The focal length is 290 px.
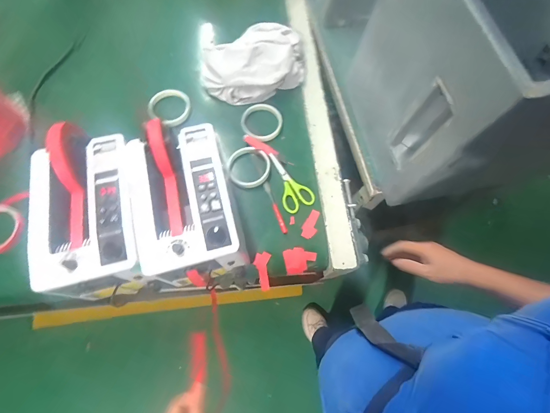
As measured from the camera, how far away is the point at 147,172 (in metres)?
0.415

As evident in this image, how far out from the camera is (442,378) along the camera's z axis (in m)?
0.230

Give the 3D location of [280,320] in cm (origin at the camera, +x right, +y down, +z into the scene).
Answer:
(2.2, 47.2, 119.9)

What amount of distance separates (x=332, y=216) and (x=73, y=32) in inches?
31.92

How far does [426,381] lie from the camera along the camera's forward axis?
243mm

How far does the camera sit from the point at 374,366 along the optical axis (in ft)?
1.313

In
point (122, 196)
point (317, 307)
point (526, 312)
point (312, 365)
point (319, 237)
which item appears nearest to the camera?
point (526, 312)

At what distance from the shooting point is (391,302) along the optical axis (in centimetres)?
118.9

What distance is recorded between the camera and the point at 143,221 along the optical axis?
39.8 cm

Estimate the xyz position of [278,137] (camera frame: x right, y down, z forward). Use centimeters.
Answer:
(0.6, -14.5, 60.9)

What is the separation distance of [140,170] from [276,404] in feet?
2.522

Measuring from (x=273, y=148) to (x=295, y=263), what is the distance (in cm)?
23.8

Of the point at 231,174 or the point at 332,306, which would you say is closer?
the point at 231,174

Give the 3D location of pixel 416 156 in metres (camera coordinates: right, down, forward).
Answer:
(0.221, -0.079, 0.452)

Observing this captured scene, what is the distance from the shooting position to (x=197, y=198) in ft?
1.329

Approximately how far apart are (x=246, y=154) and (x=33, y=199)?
0.350 m

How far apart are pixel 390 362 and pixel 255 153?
0.421 metres

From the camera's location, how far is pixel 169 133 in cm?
43.3

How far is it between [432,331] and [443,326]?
20 millimetres

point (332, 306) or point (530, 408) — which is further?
point (332, 306)

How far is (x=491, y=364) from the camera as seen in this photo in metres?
0.212

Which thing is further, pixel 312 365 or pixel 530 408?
pixel 312 365

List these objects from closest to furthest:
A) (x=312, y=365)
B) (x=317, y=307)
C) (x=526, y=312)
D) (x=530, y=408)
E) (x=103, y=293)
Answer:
(x=530, y=408) → (x=526, y=312) → (x=103, y=293) → (x=312, y=365) → (x=317, y=307)
